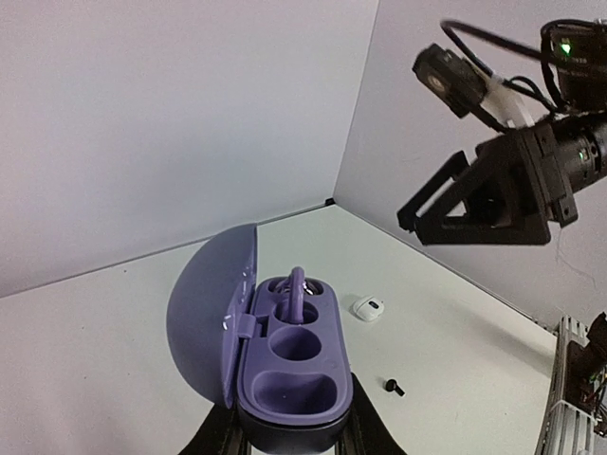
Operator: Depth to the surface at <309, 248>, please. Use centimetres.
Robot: roughly 70.0 cm
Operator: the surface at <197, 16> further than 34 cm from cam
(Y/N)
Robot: Y
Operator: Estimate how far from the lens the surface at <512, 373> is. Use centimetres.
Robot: roughly 43.7 cm
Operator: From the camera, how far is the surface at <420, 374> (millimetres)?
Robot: roughly 428 mm
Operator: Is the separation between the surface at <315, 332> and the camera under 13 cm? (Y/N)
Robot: Y
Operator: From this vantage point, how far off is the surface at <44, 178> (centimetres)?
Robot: roughly 38.3 cm
